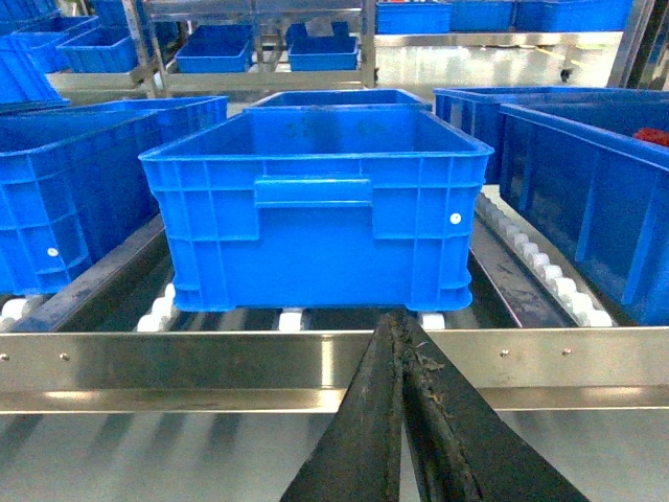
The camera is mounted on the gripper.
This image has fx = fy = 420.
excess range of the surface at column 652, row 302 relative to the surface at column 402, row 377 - 13 inches
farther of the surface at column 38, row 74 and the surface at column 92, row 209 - the surface at column 38, row 74
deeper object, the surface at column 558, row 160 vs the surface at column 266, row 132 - the surface at column 266, row 132
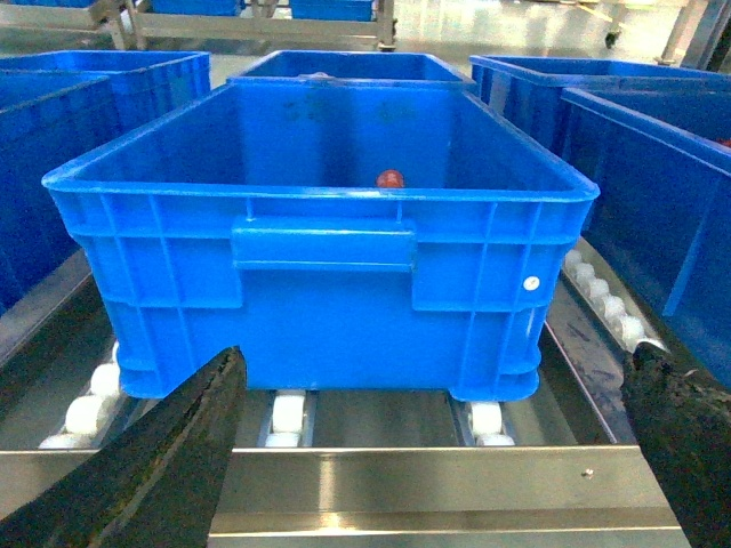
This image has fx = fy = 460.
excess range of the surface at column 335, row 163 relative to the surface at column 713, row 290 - 10 inches
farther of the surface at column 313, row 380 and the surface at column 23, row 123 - the surface at column 23, row 123
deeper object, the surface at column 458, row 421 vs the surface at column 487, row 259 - the surface at column 458, row 421
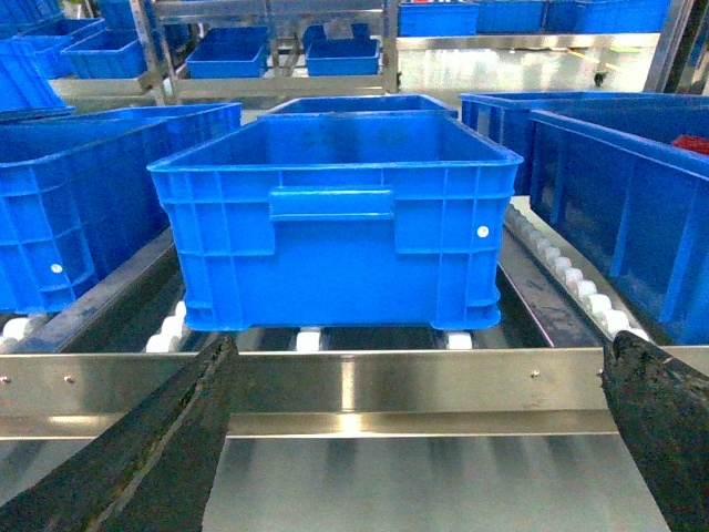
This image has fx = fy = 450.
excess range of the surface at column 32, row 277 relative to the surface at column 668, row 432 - 15 inches
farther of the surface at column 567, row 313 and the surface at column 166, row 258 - the surface at column 166, row 258
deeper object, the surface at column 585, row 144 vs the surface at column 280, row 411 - the surface at column 585, row 144
